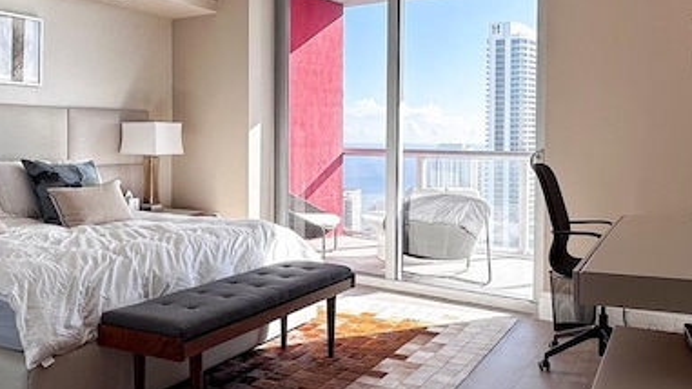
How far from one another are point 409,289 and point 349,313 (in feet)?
2.62

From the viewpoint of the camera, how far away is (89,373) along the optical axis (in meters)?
2.55

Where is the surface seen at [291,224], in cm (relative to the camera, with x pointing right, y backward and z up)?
(-49, -571, -26)

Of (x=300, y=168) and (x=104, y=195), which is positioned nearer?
(x=104, y=195)

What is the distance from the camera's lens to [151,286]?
291 cm

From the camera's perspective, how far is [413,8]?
4896mm

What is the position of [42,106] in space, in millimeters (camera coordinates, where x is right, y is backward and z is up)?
(-2204, -4543, 640)

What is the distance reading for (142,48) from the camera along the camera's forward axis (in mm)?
5378

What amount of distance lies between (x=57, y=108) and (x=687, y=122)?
13.8 ft

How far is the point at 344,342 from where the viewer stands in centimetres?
379

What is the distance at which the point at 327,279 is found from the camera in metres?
3.40

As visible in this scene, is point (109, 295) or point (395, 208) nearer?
point (109, 295)

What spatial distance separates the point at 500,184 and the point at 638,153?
102 centimetres

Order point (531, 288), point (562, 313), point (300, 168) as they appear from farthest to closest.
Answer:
point (300, 168) > point (531, 288) > point (562, 313)

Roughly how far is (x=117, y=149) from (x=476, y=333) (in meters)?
3.12

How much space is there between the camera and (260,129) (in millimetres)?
5500

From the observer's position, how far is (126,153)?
5.14m

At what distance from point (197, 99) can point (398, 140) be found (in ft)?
6.21

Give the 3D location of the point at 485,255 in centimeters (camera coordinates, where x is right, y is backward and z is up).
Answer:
(104, -490, -45)

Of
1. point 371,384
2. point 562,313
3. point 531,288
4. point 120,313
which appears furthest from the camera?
point 531,288

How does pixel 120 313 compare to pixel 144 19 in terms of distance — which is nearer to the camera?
pixel 120 313

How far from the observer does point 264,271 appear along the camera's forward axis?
3379 millimetres

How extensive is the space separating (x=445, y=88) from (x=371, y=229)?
132cm
